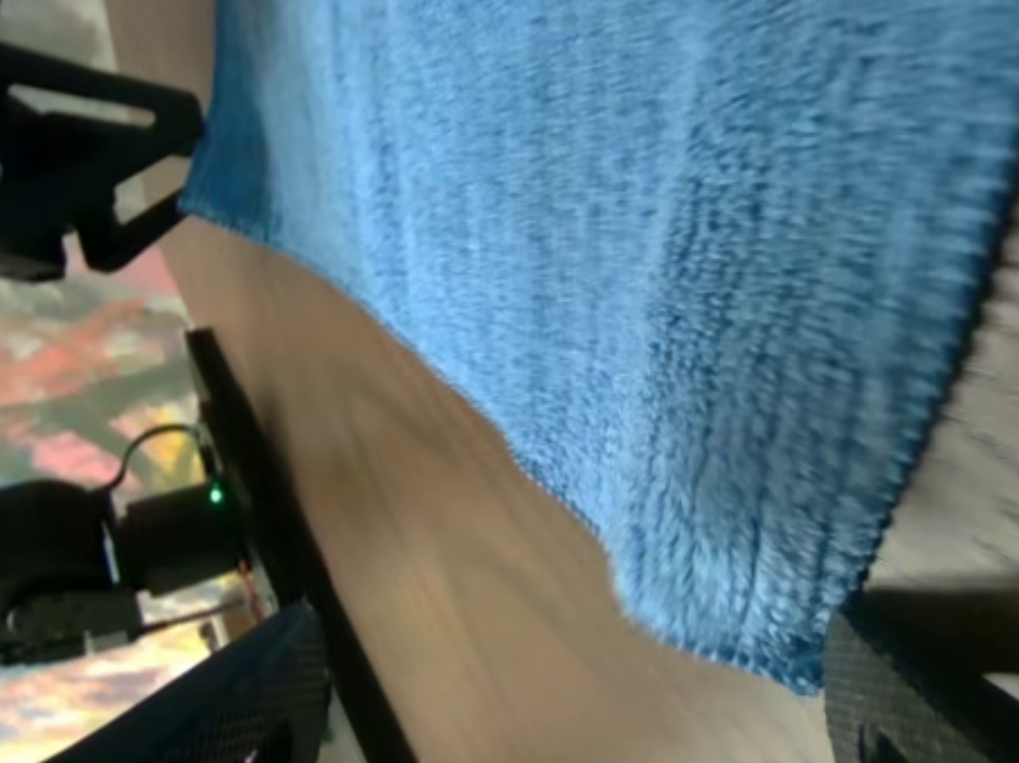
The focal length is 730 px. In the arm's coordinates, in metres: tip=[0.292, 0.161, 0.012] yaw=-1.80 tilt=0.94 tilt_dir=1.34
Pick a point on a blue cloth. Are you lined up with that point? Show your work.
Blue cloth: at (648, 194)
Spot straight below the gripper: (703, 589)
Error right in the picture: about -0.021 m
Error up in the picture: about 0.054 m
Picture right, in the arm's axes = (cos(yaw), sin(yaw)) = (cos(-1.80), sin(-1.80)) = (-0.227, -0.974)
Picture up, in the arm's axes = (-sin(yaw), cos(yaw)) = (0.974, -0.227)
Move = error right * picture right + error up * picture up = -0.021 * (-0.227, -0.974) + 0.054 * (0.974, -0.227) = (0.057, 0.008) m
Goal = tip + move = (0.292, 0.161) + (0.057, 0.008) = (0.349, 0.169) m
Length of the move = sqrt(0.057^2 + 0.008^2) = 0.058 m
Lined up (within 0.02 m)? 0.058 >= 0.02, so no
